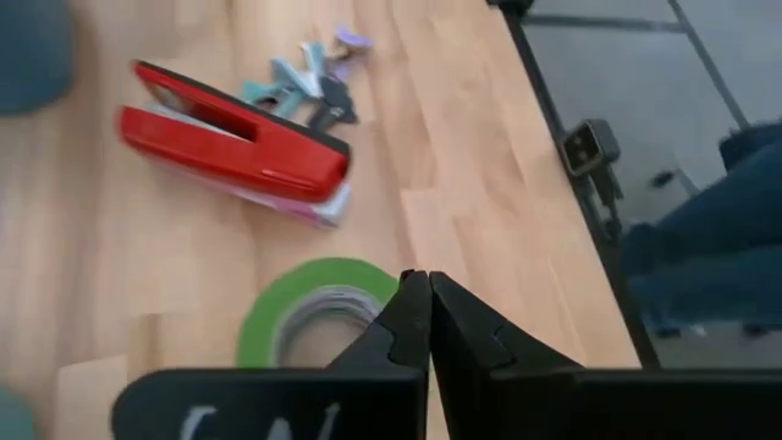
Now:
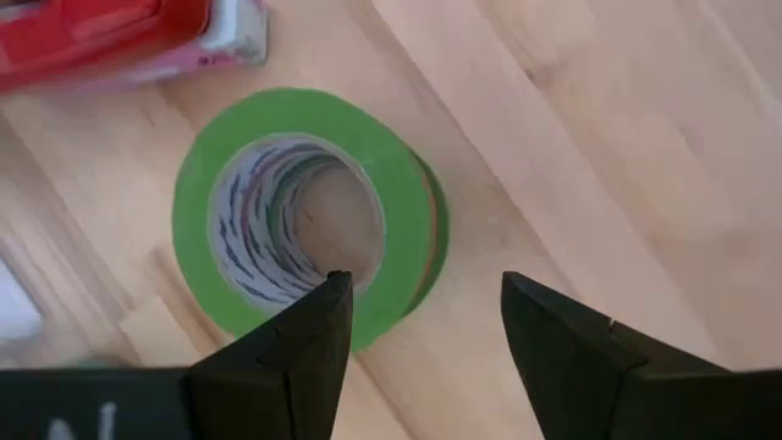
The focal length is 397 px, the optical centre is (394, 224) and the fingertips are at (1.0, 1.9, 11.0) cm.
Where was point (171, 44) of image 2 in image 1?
[291, 197]
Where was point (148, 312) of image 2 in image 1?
[102, 366]
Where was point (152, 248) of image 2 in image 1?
[152, 312]
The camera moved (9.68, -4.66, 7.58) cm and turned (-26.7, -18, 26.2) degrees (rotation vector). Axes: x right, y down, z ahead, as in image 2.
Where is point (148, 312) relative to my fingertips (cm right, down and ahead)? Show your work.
Match in image 1: (102, 366)
Lens distortion: small
With the camera's turn undone = (102, 366) rotated by (26.7, 18, -26.2) degrees = (310, 238)
Disparity in x = 310 - 148 = 162 px
Pixels from centre = 310 - 394 = -84 px
Depth = (focal length * move right - pixels from centre * move ahead) / disparity = (397 * 9.68 - (-84) * 7.58) / 162 = (3842.96 - (-636.72)) / 162 = 4479.68 / 162 = 27.7 cm
Right of the camera ~ -17.4 cm
Down from the camera ~ 6.2 cm
Offset = (right, down, depth) - fingertips = (-17.4, 6.2, 27.7) - (1.0, 1.9, 11.0) = (-18.4, 4.3, 16.7) cm
Is that point where the fingertips would close? no
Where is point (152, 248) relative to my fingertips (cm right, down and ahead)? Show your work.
Match in image 1: (152, 312)
Lens distortion: small
With the camera's turn undone = (152, 312) rotated by (26.7, 18, -26.2) degrees = (317, 188)
Disparity in x = 317 - 152 = 165 px
Pixels from centre = 317 - 394 = -77 px
Depth = (focal length * move right - pixels from centre * move ahead) / disparity = (397 * 9.68 - (-77) * 7.58) / 165 = (3842.96 - (-583.66)) / 165 = 4426.62 / 165 = 26.8 cm
Right of the camera ~ -16.5 cm
Down from the camera ~ 1.7 cm
Offset = (right, down, depth) - fingertips = (-16.5, 1.7, 26.8) - (1.0, 1.9, 11.0) = (-17.5, -0.2, 15.8) cm
Is that point where the fingertips would close? no
